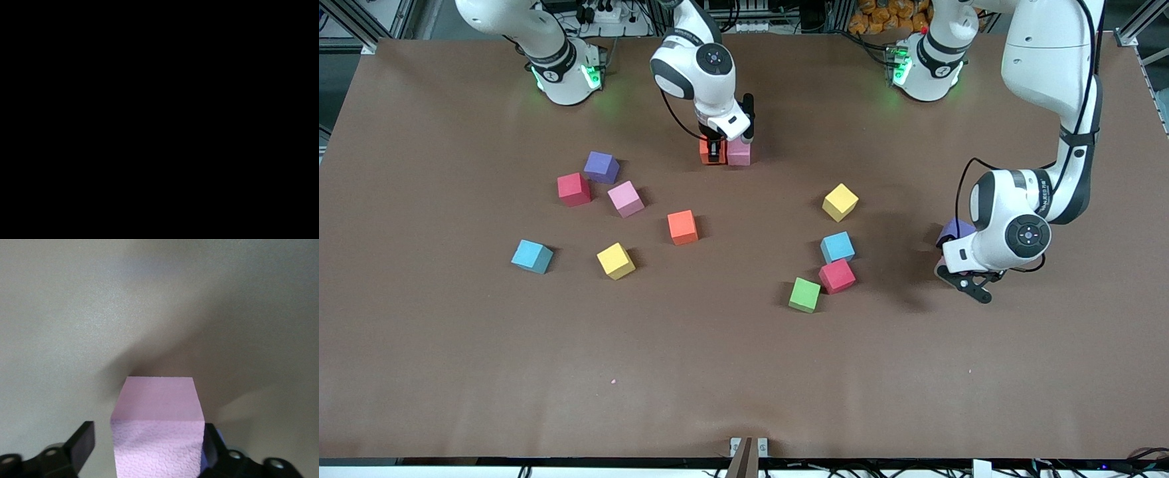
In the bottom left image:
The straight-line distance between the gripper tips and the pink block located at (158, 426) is 5.0cm.
